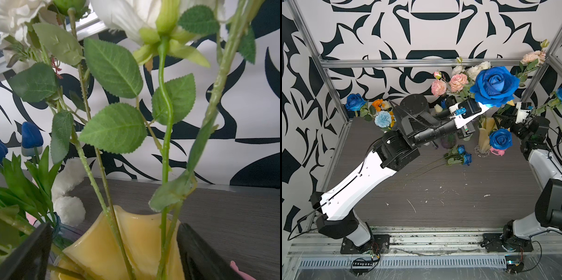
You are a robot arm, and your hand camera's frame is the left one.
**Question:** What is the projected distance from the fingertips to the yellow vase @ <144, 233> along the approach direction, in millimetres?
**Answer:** 48 mm

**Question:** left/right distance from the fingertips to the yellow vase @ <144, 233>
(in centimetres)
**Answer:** right: 2.5 cm

